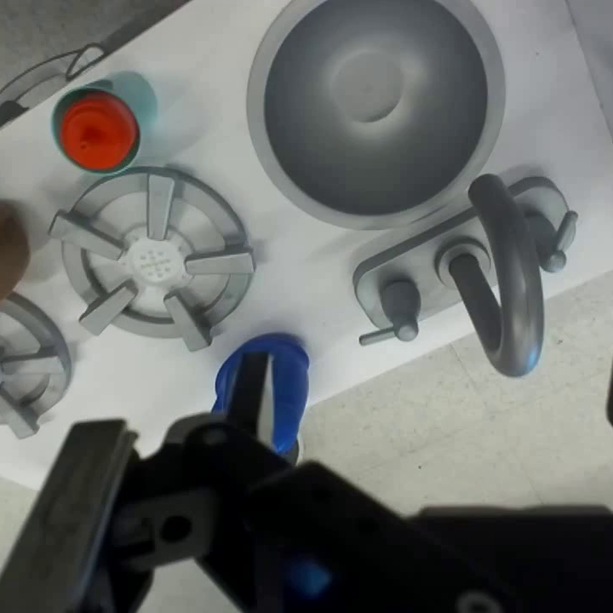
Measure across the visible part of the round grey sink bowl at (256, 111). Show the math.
Real span ≈ 16.6 cm
Edges: (247, 114), (502, 114)
Apparent span = 502 − 247 = 255 px
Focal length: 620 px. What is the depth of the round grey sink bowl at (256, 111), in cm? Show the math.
Depth = focal length × real span ÷ apparent span = 620 × 16.6 ÷ 255 = 40.4 cm
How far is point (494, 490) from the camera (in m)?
1.222
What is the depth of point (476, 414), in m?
1.124
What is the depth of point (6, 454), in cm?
53.9
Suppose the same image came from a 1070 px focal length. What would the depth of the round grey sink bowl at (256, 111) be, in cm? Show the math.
Depth = focal length × real span ÷ apparent span = 1070 × 16.6 ÷ 255 = 69.7 cm
